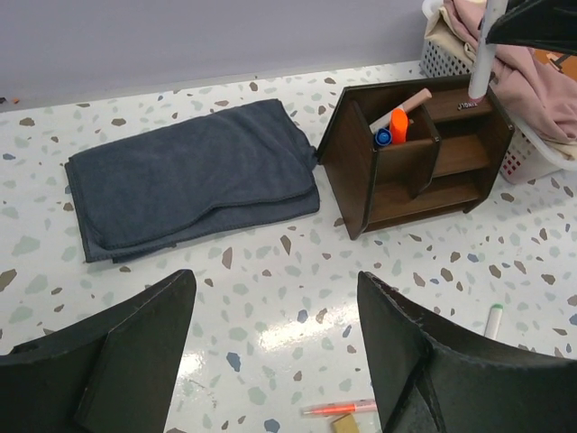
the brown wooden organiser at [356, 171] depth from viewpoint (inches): 15.8
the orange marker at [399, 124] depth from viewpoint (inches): 14.2
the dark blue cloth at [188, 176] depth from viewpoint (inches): 17.8
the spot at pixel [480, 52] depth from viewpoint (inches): 9.9
